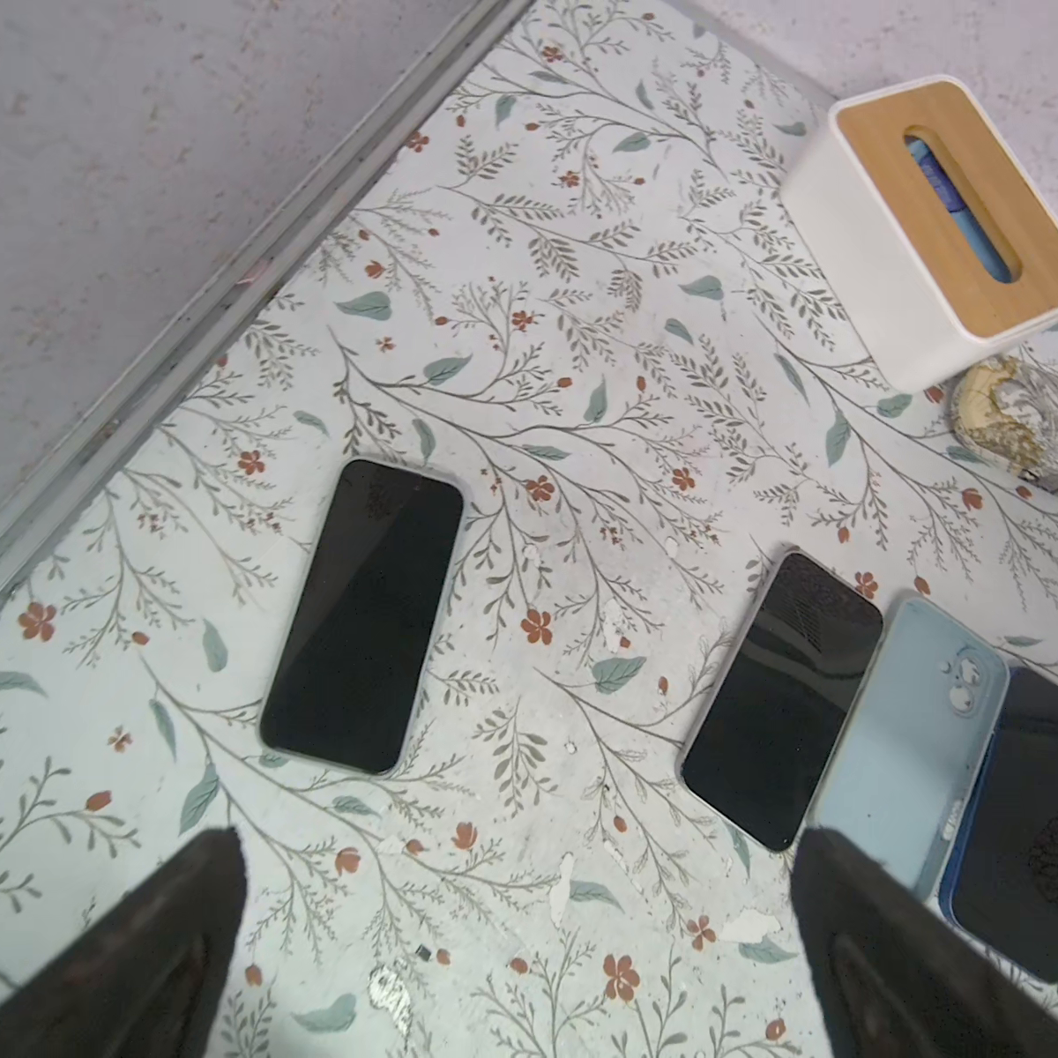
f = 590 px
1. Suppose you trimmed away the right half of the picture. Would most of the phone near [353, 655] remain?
Yes.
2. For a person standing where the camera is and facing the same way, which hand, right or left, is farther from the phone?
Right.
